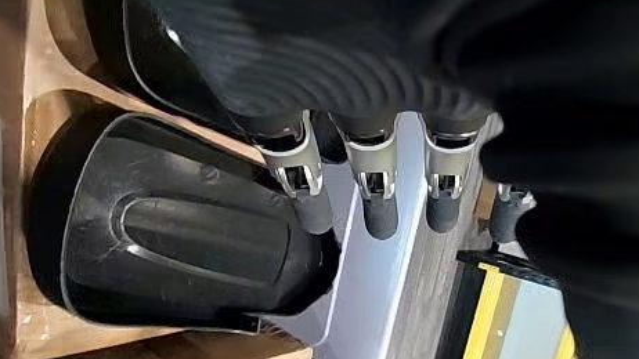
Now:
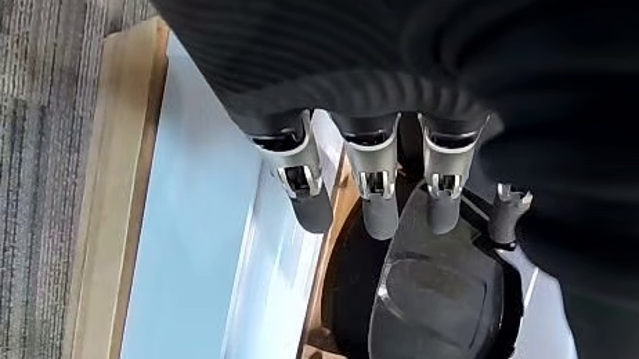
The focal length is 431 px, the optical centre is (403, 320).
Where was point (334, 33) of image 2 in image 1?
on the gripper
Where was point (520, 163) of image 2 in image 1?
on the gripper
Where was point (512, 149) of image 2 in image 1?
on the gripper
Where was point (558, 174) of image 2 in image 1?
on the gripper
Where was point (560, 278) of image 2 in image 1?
on the gripper
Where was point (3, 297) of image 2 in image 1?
out of view
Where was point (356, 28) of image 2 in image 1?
on the gripper
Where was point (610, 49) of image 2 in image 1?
on the gripper
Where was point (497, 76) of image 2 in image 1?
on the gripper
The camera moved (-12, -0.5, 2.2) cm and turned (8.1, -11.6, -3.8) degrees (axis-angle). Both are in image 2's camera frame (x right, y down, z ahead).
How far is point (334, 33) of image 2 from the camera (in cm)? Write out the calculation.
In image 1: it moves with the camera, so can't triangulate
Estimated depth ≈ 6.7 cm
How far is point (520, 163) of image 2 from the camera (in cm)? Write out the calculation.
In image 1: it moves with the camera, so can't triangulate
Estimated depth ≈ 6.3 cm
